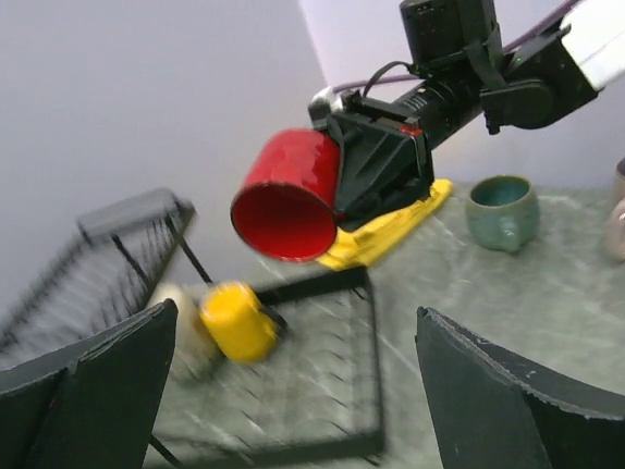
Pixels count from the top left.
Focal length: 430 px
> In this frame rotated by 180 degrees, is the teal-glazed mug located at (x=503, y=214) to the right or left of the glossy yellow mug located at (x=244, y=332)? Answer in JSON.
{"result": "left"}
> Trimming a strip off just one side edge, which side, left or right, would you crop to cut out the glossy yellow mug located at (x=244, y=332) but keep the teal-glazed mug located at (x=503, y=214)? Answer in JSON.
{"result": "left"}
